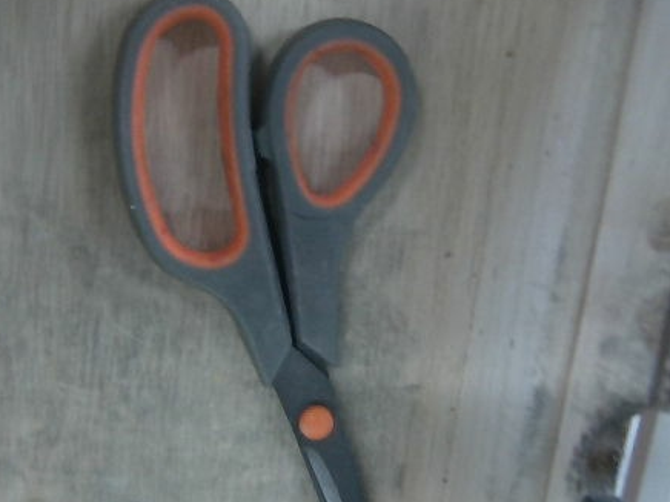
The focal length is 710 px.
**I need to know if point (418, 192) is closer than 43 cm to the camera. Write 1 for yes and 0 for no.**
1

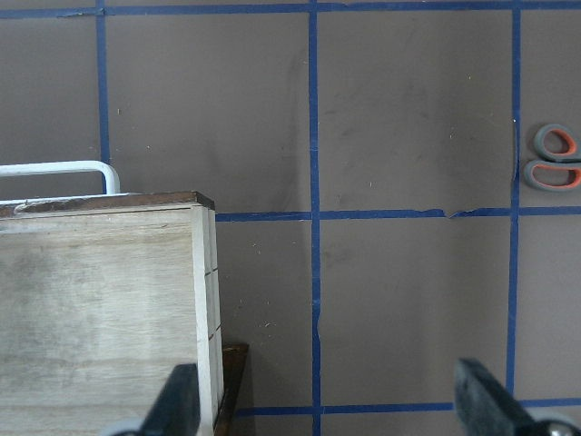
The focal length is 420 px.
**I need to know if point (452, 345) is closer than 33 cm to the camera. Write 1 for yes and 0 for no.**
0

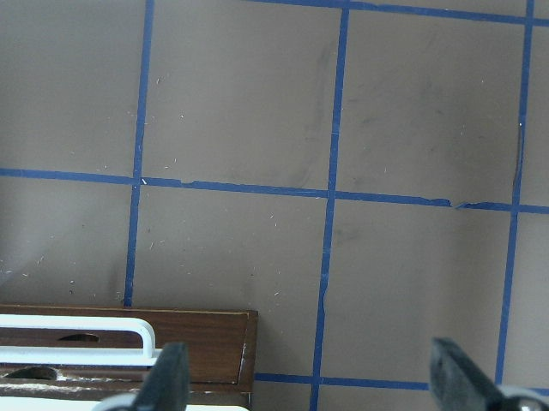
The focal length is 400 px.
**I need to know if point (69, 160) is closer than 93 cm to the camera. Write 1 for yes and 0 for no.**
1

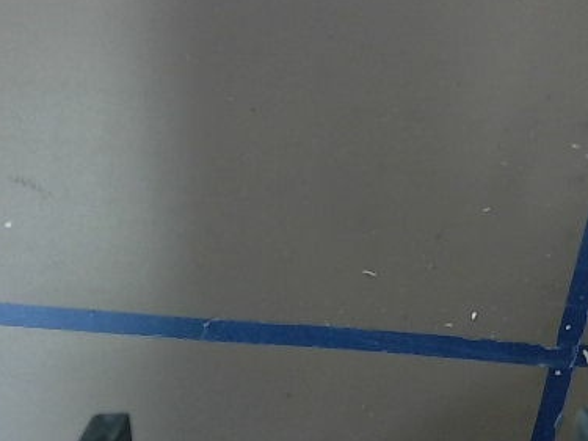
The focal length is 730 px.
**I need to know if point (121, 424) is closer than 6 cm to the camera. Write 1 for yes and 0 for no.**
0

